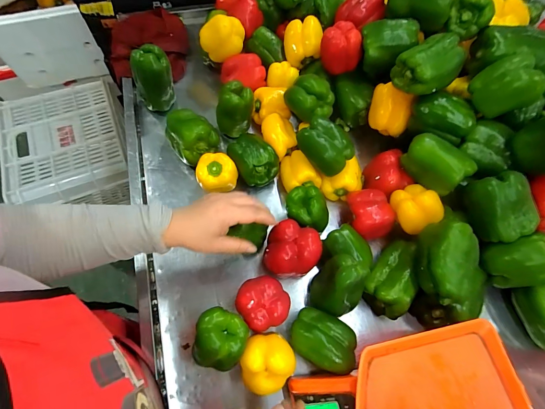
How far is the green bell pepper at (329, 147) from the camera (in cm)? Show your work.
Edge pixels: (302, 127), (340, 172)
True size ≈ 10.5 cm
Size in the image = √((340 − 302)² + (172 − 127)²) = 59 px
Focal length ≈ 300 px
Depth = focal length × true size ÷ size in the image = 300 × 10.5 ÷ 59 = 53.4 cm
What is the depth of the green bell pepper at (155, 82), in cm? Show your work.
Edge pixels: (145, 43), (162, 112)
True size ≈ 14.6 cm
Size in the image = √((162 − 145)² + (112 − 43)²) = 71 px
Depth = focal length × true size ÷ size in the image = 300 × 14.6 ÷ 71 = 61.7 cm
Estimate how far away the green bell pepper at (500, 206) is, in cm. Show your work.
Edge pixels: (489, 177), (510, 242)
True size ≈ 10.7 cm
Size in the image = √((510 − 489)² + (242 − 177)²) = 68 px
Depth = focal length × true size ÷ size in the image = 300 × 10.7 ÷ 68 = 47.2 cm
